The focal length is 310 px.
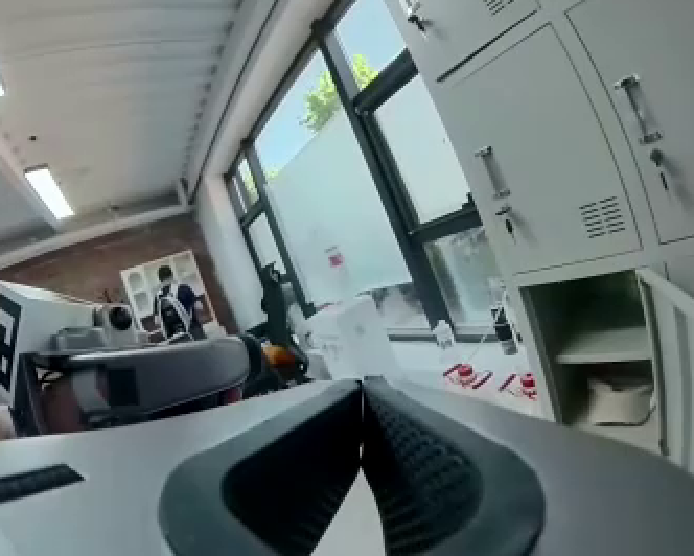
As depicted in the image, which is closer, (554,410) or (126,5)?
(554,410)

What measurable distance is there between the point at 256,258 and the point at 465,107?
3.52 metres

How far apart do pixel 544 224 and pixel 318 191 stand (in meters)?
2.01

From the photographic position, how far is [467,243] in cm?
158.5

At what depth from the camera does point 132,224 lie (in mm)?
3784

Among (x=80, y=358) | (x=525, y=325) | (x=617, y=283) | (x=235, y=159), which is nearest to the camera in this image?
(x=80, y=358)

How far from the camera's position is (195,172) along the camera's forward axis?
362.4cm

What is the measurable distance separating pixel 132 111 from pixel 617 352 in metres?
3.37

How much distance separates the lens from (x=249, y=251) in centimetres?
383.3

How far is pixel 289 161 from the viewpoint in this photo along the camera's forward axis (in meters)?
2.56

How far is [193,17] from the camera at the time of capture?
1.54 metres

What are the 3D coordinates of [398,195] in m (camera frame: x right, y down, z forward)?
(0.290, -0.464, 1.720)

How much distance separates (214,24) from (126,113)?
1.19 m

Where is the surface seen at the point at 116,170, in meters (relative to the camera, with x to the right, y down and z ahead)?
(-2.635, -1.123, 2.994)

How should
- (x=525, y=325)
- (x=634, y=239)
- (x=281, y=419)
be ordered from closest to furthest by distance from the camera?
(x=281, y=419)
(x=634, y=239)
(x=525, y=325)

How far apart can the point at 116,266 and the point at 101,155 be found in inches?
62.92

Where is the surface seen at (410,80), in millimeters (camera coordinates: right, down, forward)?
(320, -990, 1371)

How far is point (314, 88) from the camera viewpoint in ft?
6.50

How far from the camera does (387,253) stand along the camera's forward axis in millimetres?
2005

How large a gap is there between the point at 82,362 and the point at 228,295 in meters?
4.39

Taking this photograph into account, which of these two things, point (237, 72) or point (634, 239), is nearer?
point (634, 239)

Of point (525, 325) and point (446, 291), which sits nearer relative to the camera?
point (525, 325)

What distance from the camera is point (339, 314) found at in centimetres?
161.9
